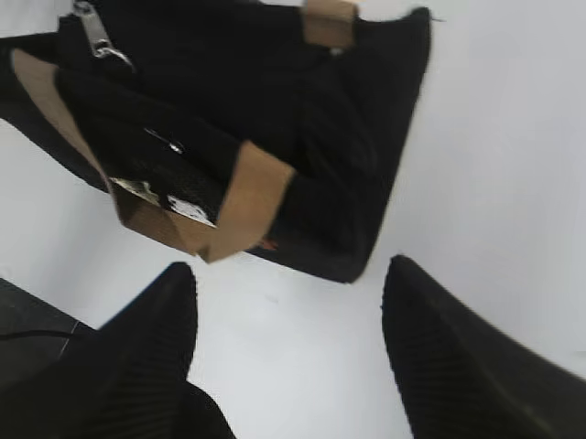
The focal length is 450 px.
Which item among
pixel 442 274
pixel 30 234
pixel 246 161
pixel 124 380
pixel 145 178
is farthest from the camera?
pixel 30 234

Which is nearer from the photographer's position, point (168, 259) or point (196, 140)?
point (196, 140)

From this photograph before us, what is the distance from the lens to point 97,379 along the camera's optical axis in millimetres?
69

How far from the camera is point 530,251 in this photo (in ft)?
1.19

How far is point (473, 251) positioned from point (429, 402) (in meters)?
0.30

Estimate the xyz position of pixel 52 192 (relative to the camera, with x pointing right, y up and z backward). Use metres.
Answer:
(-0.226, 0.010, -0.422)

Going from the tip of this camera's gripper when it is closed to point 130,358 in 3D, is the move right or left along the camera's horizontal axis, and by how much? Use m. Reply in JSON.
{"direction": "left", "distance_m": 0.026}

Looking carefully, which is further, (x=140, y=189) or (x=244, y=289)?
(x=244, y=289)

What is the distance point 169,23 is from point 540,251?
32.0cm

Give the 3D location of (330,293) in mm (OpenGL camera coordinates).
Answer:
(30, -76, -379)

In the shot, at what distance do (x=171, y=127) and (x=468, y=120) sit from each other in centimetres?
25.5

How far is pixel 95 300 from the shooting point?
1.322ft

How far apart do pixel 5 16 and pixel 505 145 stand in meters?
0.49

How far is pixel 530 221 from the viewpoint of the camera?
0.36m

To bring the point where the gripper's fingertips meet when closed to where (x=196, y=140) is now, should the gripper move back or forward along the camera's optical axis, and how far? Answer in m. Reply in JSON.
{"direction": "forward", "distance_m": 0.128}

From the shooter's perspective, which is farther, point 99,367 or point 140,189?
point 140,189

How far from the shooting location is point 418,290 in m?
0.10

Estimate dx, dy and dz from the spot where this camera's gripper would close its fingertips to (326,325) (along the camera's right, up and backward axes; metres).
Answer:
(0.027, -0.077, -0.255)

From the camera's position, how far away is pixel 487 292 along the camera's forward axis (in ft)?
1.19

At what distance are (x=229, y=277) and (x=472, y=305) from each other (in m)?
0.20

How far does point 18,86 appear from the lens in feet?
0.84

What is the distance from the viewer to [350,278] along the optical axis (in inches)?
14.10

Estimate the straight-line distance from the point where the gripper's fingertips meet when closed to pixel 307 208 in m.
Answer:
0.14

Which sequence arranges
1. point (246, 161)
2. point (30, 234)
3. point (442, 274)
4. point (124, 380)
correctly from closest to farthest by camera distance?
1. point (124, 380)
2. point (246, 161)
3. point (442, 274)
4. point (30, 234)

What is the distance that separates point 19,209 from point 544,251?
1.514 feet

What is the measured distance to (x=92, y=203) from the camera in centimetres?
41.6

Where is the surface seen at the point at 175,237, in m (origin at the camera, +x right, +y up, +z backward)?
(-0.090, -0.026, -0.339)
